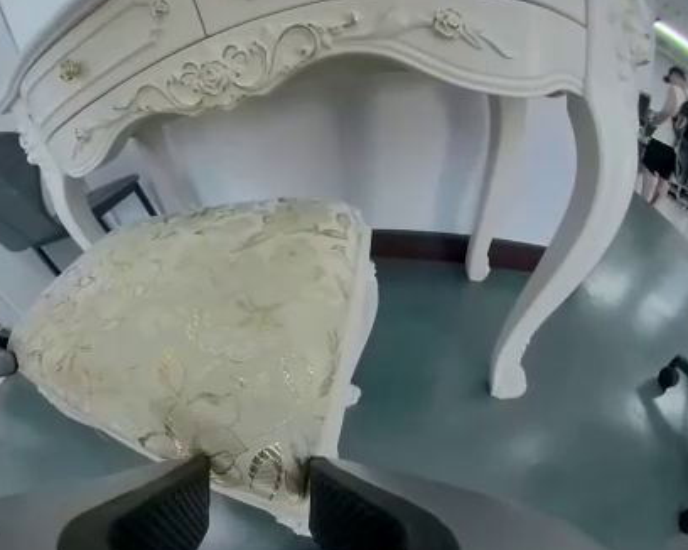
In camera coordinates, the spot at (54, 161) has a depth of 11.1 in.
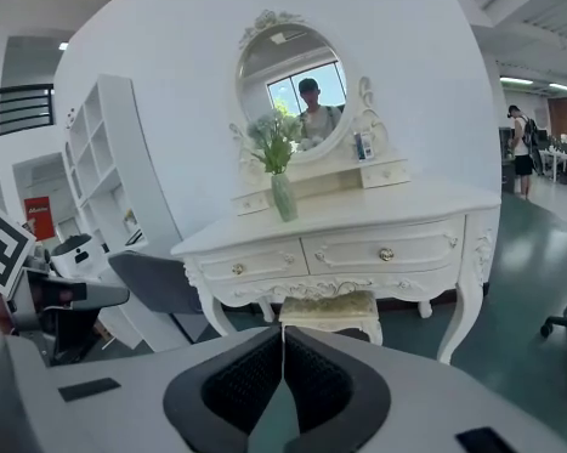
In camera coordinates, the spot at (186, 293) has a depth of 27.5 in.
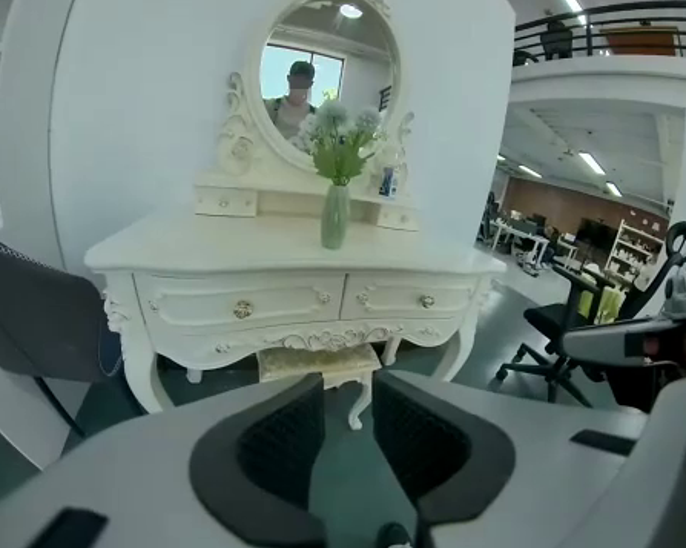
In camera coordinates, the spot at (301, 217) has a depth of 26.2 in.
